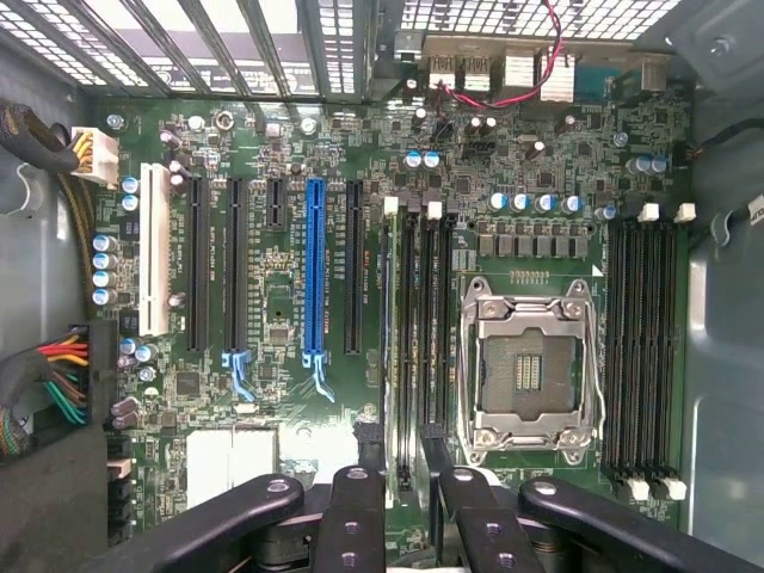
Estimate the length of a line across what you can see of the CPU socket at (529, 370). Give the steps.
Actual size ≈ 8.3 cm
Edge pixels: (529, 296), (529, 449)
Size in the image = 449 - 296 = 153 px
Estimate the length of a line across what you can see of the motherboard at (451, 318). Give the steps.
Actual size ≈ 30.5 cm
Edge pixels: (121, 332), (684, 309)
Size in the image = √((684 - 121)² + (332 - 309)²) = 563 px
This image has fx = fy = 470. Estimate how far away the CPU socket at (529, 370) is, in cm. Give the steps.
Distance = focal length × actual size / size in the image = 470 × 8.3 / 153 = 25.5 cm
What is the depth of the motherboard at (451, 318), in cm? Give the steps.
Distance = focal length × actual size / size in the image = 470 × 30.5 / 563 = 25.5 cm
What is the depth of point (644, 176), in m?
0.260
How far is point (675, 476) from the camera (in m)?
0.252
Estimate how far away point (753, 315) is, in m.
0.224
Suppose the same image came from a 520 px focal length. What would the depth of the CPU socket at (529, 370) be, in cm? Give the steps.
Distance = focal length × actual size / size in the image = 520 × 8.3 / 153 = 28.2 cm
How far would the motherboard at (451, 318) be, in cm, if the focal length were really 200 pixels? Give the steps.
Distance = focal length × actual size / size in the image = 200 × 30.5 / 563 = 10.8 cm
